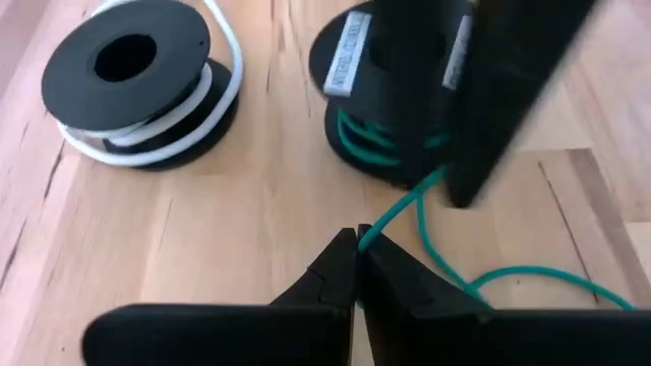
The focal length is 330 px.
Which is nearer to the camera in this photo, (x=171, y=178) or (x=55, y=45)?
(x=171, y=178)

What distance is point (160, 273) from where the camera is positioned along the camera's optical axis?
4.91 inches

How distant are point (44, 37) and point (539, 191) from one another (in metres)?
0.271

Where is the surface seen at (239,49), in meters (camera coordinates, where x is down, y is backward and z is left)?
(-0.069, -0.166, 0.045)

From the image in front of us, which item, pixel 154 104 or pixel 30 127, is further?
pixel 30 127

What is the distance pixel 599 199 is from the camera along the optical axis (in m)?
0.121

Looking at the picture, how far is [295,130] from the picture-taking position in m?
0.147

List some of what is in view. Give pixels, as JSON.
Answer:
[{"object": "black spool", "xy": [392, 132]}]

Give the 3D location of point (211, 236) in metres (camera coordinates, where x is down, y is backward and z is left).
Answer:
(0.020, -0.129, 0.046)

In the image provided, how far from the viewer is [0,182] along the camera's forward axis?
15.0 centimetres

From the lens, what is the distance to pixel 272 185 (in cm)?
13.6

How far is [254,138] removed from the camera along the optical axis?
0.147 m

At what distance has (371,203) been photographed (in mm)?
129

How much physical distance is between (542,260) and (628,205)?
0.040m

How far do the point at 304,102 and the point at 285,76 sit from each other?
19 millimetres

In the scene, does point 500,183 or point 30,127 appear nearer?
point 500,183

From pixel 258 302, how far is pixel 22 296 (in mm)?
93

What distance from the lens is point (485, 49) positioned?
0.149 ft
